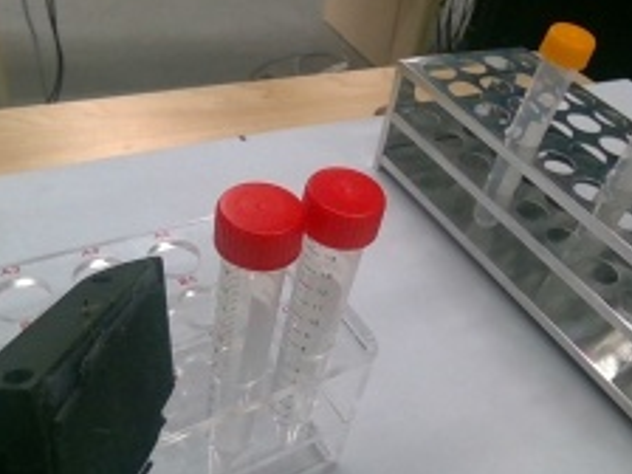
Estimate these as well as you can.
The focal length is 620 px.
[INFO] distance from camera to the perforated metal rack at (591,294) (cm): 27.3
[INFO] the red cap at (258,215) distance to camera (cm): 13.9
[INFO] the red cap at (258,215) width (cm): 1.9
